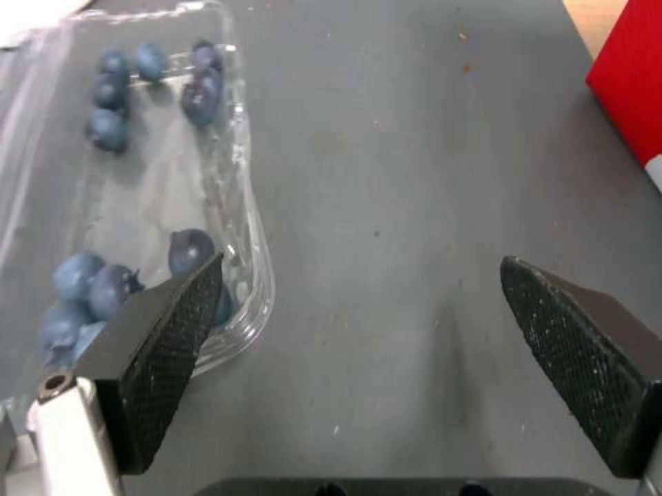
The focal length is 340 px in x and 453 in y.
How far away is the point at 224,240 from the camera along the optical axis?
0.168m

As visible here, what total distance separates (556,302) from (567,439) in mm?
58

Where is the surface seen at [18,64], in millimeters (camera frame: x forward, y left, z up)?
(245, 230, 104)

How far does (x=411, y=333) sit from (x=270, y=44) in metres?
0.206

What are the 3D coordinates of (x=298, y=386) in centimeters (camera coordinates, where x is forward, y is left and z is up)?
(13.3, 1.3, -4.0)

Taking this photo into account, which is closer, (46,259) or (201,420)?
(201,420)

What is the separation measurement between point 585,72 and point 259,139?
24.1cm

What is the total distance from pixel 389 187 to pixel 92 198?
164mm

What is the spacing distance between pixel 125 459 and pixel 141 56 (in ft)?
0.717

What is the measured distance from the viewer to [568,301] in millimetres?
88

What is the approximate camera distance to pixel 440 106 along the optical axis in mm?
222

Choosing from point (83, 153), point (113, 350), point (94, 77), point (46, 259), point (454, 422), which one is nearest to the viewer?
point (113, 350)

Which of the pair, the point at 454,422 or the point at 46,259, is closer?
the point at 454,422

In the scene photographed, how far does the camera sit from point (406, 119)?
215 millimetres

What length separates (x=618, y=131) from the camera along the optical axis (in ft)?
0.690

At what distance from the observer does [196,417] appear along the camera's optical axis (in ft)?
0.417

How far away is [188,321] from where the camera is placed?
96 millimetres

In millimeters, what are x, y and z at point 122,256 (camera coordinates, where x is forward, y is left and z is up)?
(164, 103, -2)

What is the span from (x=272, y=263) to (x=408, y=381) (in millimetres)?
74

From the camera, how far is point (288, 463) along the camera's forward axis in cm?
12.0

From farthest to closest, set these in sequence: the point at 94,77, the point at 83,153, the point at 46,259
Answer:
1. the point at 94,77
2. the point at 83,153
3. the point at 46,259

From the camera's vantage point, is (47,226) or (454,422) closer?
(454,422)

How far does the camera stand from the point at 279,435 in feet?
0.407
